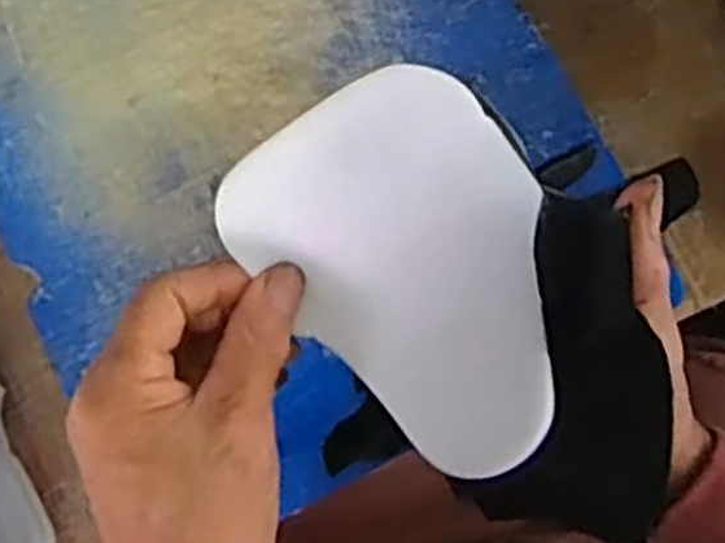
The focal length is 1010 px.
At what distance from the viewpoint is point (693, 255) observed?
51.6 cm

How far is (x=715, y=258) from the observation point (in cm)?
51.7

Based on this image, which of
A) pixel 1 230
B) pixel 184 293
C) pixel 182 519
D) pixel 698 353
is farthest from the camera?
pixel 698 353

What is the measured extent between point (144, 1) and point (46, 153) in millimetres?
97

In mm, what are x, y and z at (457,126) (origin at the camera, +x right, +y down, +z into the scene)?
(31, -48, 330)

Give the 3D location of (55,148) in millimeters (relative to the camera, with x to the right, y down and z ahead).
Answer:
(-159, -64, 519)

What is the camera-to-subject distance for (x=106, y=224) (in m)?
0.52

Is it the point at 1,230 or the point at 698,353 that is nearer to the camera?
the point at 1,230

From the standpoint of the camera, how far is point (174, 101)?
0.53 metres

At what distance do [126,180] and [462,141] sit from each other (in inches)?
9.65

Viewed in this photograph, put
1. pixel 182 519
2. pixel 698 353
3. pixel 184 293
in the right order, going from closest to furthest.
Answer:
1. pixel 182 519
2. pixel 184 293
3. pixel 698 353

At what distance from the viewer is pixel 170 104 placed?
52.6cm

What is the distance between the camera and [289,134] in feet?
1.09

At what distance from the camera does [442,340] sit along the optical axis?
34.2cm

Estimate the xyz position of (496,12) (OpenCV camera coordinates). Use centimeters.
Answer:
(7.1, -13.8, 53.3)

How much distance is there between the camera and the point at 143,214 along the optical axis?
52.1 cm

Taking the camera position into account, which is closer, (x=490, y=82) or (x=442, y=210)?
(x=442, y=210)

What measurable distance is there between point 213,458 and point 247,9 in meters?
0.28

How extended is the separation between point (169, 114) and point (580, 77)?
0.713 feet

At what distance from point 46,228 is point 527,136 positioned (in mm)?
252

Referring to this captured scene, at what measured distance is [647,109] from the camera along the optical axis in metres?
0.53
